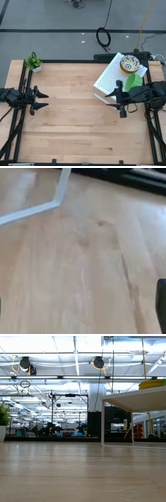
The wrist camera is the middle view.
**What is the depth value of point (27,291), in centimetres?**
37.7 centimetres

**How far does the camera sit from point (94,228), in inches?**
21.9 inches

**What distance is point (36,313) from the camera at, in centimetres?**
35.4 centimetres

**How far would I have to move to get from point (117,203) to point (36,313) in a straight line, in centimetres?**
37.2 centimetres

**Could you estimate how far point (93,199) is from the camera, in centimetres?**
65.5 centimetres

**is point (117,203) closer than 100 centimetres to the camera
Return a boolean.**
true

